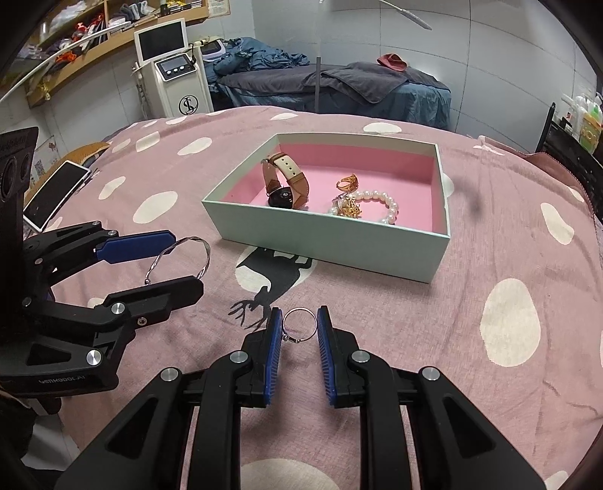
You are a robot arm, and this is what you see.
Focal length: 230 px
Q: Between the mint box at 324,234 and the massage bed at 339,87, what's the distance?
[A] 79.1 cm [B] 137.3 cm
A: [A] 79.1 cm
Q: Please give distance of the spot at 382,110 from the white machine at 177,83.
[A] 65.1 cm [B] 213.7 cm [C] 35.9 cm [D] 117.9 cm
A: [D] 117.9 cm
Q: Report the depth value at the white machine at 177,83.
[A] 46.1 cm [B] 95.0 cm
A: [B] 95.0 cm
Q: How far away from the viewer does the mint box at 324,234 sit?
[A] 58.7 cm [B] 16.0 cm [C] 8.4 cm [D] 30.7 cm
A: [B] 16.0 cm
